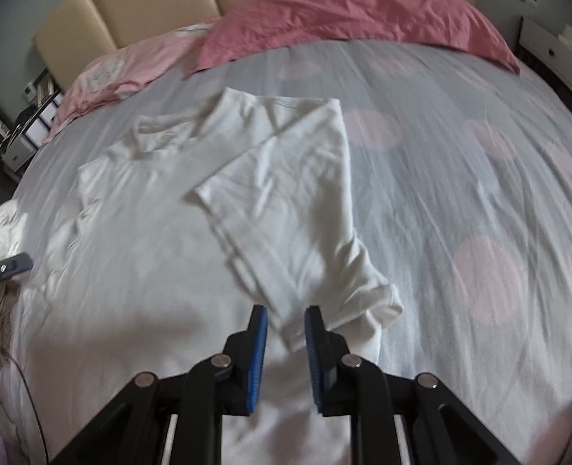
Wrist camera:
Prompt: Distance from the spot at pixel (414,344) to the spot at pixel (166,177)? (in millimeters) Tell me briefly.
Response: Approximately 308 mm.

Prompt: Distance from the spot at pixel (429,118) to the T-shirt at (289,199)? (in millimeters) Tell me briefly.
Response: Approximately 199 mm.

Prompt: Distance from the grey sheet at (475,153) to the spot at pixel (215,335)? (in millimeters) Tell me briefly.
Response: Approximately 306 mm.

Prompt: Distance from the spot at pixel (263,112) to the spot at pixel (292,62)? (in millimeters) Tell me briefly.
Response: Approximately 165 mm.

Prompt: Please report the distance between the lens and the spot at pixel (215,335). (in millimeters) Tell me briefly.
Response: It's about 177 mm away.

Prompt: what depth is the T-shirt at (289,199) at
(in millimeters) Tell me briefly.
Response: Roughly 224 mm from the viewpoint.

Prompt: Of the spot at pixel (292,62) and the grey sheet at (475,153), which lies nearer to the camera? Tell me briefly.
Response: The grey sheet at (475,153) is nearer.

